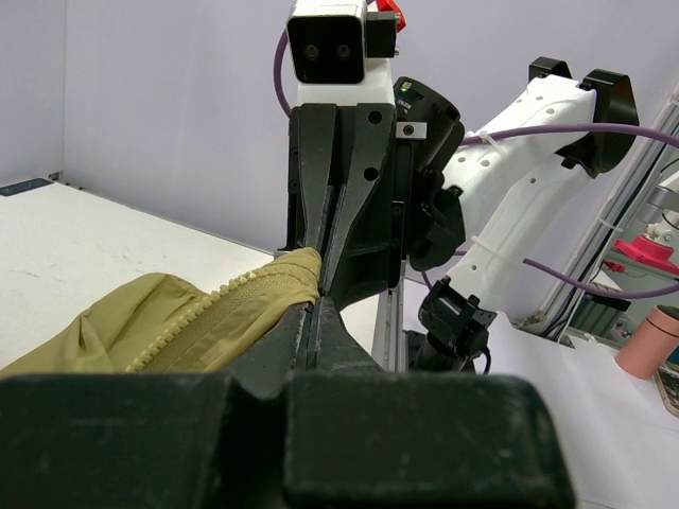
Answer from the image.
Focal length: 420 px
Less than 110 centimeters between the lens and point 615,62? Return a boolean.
True
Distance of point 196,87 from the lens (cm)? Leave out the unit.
76.1
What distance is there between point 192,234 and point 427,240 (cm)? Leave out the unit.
53.8
